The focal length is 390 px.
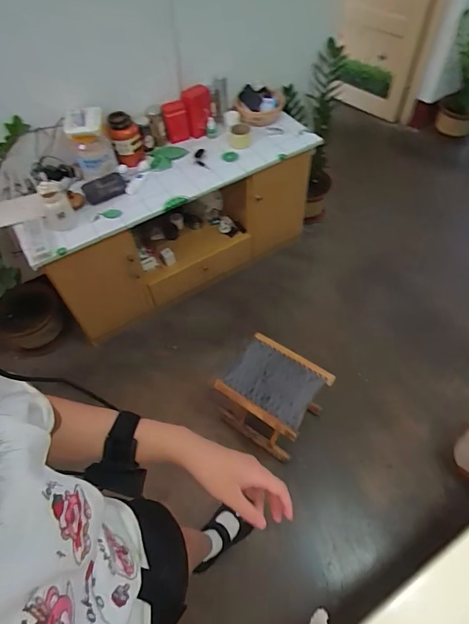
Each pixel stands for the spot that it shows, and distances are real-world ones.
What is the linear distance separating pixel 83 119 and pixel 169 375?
100.6 centimetres

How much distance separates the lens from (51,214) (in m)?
1.248

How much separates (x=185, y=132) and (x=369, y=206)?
0.941 meters

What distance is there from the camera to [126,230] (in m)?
1.309

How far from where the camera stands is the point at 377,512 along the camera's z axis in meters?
1.286

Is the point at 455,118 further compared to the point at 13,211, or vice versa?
the point at 455,118

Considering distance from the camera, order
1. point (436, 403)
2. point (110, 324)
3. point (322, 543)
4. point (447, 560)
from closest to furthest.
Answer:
point (447, 560) → point (322, 543) → point (436, 403) → point (110, 324)

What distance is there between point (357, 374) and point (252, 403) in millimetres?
602

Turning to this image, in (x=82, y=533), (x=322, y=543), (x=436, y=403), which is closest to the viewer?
(x=82, y=533)

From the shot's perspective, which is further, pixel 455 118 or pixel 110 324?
pixel 455 118

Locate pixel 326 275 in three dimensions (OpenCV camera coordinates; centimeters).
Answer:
(44.6, -17.7, 189.9)

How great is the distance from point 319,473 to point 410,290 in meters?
0.919

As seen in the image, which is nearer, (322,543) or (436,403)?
(322,543)

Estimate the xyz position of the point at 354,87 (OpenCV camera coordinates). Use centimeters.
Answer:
(69.8, -130.3, 225.6)

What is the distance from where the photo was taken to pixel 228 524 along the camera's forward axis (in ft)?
3.978

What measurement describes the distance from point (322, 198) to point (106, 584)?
6.119 feet

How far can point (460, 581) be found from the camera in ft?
2.669

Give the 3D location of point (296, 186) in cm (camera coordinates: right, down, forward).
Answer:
(23.8, -48.6, 150.5)

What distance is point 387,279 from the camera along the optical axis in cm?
182.1

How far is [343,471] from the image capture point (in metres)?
1.347

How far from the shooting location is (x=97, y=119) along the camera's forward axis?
1.308m

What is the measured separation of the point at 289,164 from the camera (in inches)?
56.68

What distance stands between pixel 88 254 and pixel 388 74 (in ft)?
6.395
